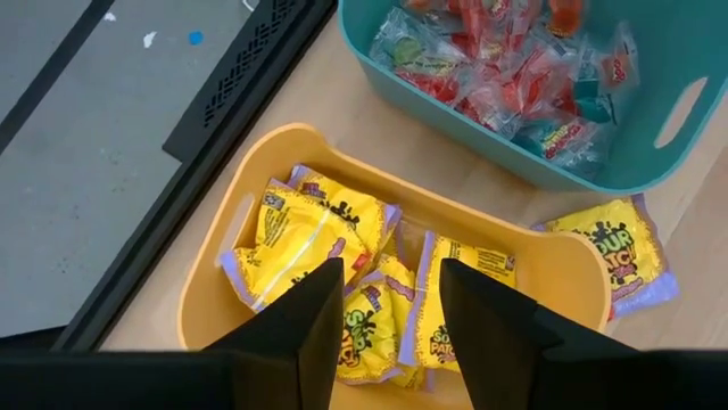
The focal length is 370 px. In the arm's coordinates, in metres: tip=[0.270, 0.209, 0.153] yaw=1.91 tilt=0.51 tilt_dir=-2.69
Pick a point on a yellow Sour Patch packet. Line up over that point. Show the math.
Yellow Sour Patch packet: at (425, 351)
Spot straight below the gripper: (397, 270)
Offset right in the picture ≈ 0.016 m
Offset up in the picture ≈ -0.048 m
Picture right, in the arm's axes = (cos(yaw), sin(yaw)) = (cos(1.91), sin(1.91)) = (-0.333, 0.943)
Picture up, in the arm's axes = (-sin(yaw), cos(yaw)) = (-0.943, -0.333)
Move = offset right × picture right + offset up × picture up = 0.016 × (-0.333, 0.943) + (-0.048) × (-0.943, -0.333) = (0.040, 0.031) m
Target = tip + move = (0.270, 0.209) + (0.040, 0.031) = (0.310, 0.240) m
Distance to move = √(0.040² + 0.031²) = 0.051 m
Lined up already (within 0.02 m)? 0.051 ≥ 0.02, so no
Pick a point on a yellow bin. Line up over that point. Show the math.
Yellow bin: at (562, 268)
Spot straight below the gripper: (397, 270)
Offset right in the picture ≈ 0.094 m
Offset up in the picture ≈ 0.000 m
Picture right, in the arm's axes = (cos(yaw), sin(yaw)) = (cos(1.91), sin(1.91)) = (-0.333, 0.943)
Picture up, in the arm's axes = (-sin(yaw), cos(yaw)) = (-0.943, -0.333)
Move = offset right × picture right + offset up × picture up = 0.094 × (-0.333, 0.943) + 0.000 × (-0.943, -0.333) = (-0.031, 0.089) m
Target = tip + move = (0.270, 0.209) + (-0.031, 0.089) = (0.239, 0.298) m
Distance to move = √((-0.031)² + 0.089²) = 0.094 m
Lined up already (within 0.02 m)? 0.094 ≥ 0.02, so no
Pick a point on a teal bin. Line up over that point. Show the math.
Teal bin: at (678, 27)
Spot straight below the gripper: (397, 270)
Offset right in the picture ≈ 0.173 m
Offset up in the picture ≈ 0.144 m
Picture right, in the arm's axes = (cos(yaw), sin(yaw)) = (cos(1.91), sin(1.91)) = (-0.333, 0.943)
Picture up, in the arm's axes = (-sin(yaw), cos(yaw)) = (-0.943, -0.333)
Move = offset right × picture right + offset up × picture up = 0.173 × (-0.333, 0.943) + 0.144 × (-0.943, -0.333) = (-0.193, 0.115) m
Target = tip + move = (0.270, 0.209) + (-0.193, 0.115) = (0.077, 0.324) m
Distance to move = √((-0.193)² + 0.115²) = 0.225 m
Lined up already (within 0.02 m)? 0.225 ≥ 0.02, so no
